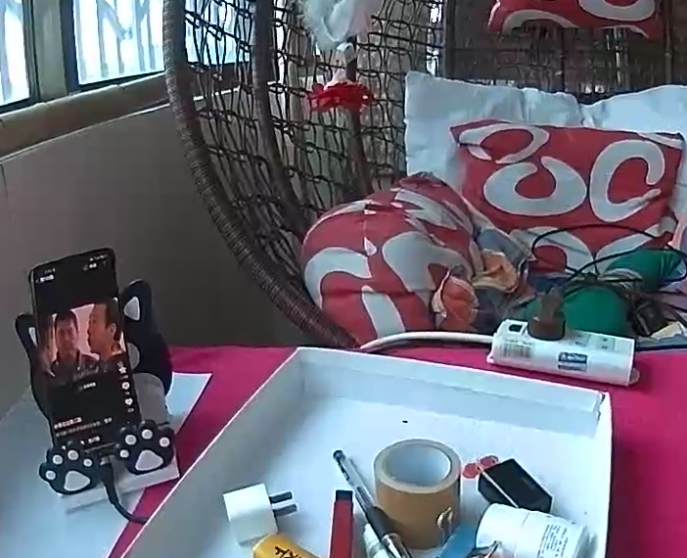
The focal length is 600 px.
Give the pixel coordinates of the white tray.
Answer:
(590,521)

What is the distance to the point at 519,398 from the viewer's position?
0.434m

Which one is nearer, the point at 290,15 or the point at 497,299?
the point at 497,299

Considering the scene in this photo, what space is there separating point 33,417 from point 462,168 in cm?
70.0

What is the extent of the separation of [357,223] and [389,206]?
0.245 feet

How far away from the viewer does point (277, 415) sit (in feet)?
1.510

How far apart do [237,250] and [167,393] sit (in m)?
0.156

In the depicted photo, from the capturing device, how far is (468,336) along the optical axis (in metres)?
0.549

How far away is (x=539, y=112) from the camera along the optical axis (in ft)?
3.349

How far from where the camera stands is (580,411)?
0.414 meters

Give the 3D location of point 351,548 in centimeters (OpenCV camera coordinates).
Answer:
(0.2, 14.9, 31.2)

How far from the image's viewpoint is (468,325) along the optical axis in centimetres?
60.5

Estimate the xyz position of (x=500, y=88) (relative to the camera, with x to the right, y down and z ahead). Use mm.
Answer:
(266, -354, 1034)

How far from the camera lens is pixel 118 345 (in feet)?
1.438

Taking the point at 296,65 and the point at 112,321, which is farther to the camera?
the point at 296,65

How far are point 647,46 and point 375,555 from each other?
105.3 cm

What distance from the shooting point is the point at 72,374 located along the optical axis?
1.387 ft
